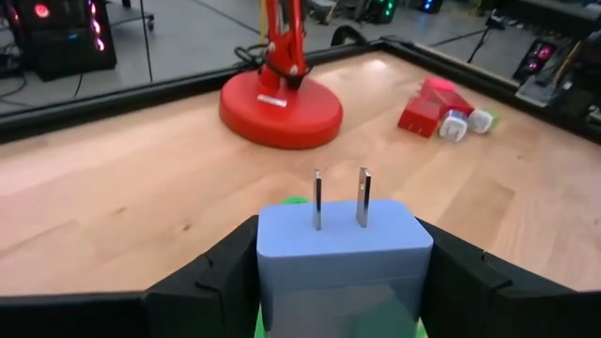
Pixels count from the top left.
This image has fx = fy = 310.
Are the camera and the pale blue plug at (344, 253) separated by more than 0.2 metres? nope
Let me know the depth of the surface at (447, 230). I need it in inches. 10.7 inches
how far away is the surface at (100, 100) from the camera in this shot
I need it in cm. 28.8 centimetres
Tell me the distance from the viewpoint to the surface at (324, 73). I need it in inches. 19.6 inches
